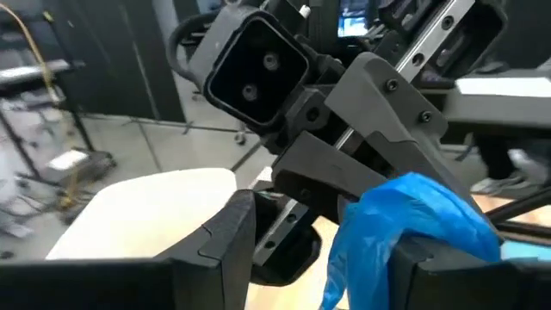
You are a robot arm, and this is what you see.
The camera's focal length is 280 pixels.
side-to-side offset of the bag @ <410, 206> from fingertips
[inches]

right by 1.1

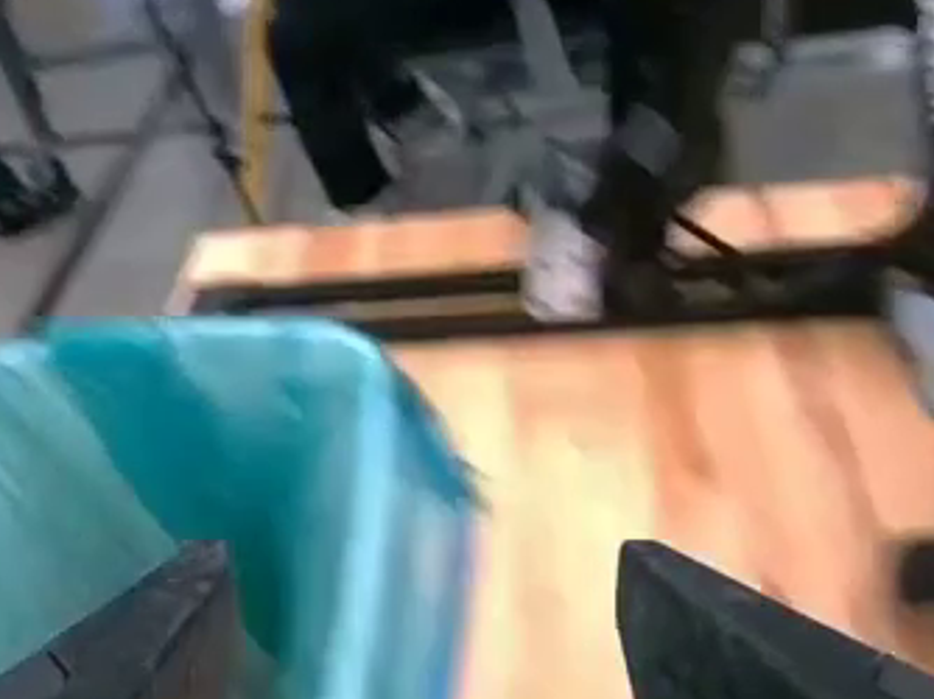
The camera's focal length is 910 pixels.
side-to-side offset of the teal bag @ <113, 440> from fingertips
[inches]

left by 4.3

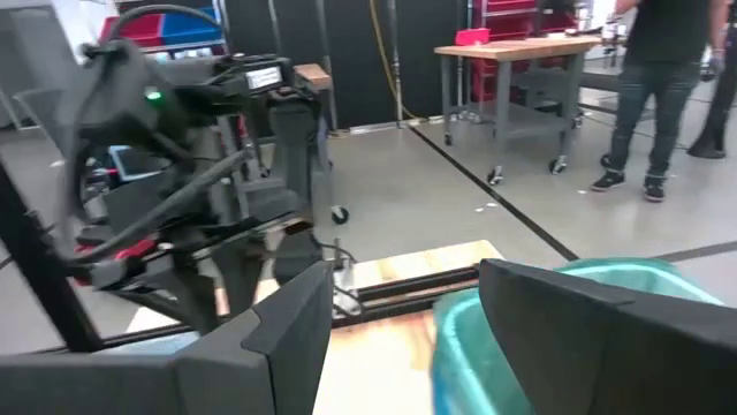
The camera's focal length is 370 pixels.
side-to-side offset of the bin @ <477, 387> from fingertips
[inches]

right by 1.8

